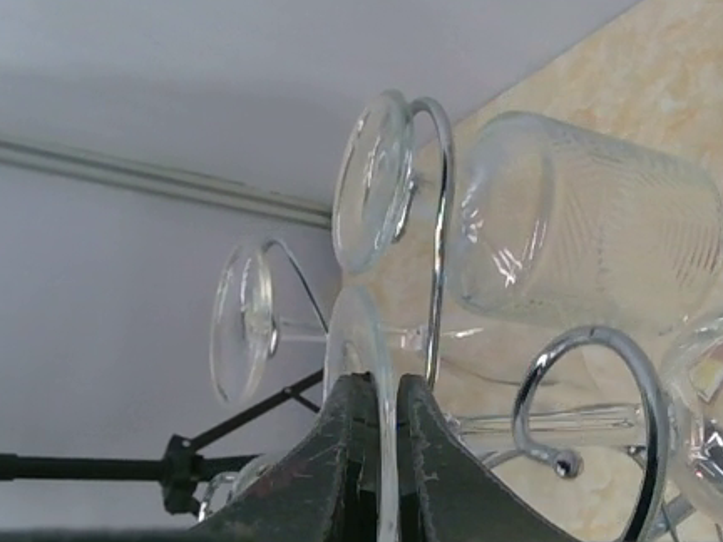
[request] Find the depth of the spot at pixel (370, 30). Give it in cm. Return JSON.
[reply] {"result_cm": 66.7}
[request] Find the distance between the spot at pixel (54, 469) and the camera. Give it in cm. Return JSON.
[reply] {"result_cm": 58.9}
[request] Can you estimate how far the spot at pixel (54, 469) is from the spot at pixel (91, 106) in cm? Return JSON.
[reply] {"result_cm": 41.3}
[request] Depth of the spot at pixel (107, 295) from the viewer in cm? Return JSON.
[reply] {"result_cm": 91.3}
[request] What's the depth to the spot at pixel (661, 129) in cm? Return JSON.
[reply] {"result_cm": 55.5}
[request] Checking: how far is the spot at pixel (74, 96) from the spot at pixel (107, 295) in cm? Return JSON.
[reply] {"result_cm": 24.6}
